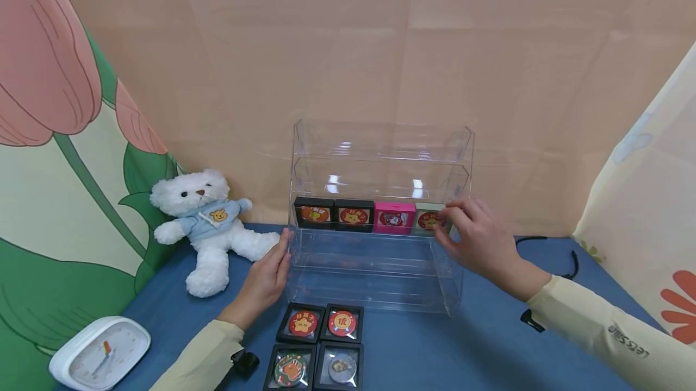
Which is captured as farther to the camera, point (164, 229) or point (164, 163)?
point (164, 163)

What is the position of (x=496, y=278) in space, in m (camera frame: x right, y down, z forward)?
(0.186, 0.119, 0.332)

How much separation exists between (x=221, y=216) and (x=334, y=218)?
29.0cm

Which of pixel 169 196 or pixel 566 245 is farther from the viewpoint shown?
pixel 566 245

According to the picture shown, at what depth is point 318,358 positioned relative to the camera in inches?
16.21

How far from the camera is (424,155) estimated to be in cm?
54.4

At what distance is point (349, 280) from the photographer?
0.55 m

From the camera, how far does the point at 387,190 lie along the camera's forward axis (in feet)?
1.98

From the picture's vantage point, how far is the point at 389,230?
49.4cm

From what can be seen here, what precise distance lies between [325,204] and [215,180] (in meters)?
0.31

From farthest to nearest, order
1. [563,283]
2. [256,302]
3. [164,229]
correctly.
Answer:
1. [164,229]
2. [256,302]
3. [563,283]

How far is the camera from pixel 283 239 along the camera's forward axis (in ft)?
1.45

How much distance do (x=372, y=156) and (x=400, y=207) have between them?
168 millimetres

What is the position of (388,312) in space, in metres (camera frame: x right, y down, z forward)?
(0.070, 0.250, 0.494)

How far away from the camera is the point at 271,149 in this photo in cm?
58.0

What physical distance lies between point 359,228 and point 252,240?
0.875 feet

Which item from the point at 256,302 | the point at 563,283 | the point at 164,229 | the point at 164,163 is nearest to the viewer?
the point at 563,283

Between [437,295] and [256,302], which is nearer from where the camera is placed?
[256,302]

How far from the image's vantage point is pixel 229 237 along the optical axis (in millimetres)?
590

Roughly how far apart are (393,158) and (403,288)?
0.993ft

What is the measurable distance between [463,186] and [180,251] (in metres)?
0.65

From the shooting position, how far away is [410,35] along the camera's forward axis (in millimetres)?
404

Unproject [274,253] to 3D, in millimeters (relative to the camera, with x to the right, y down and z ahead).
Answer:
(-130, 107, 427)
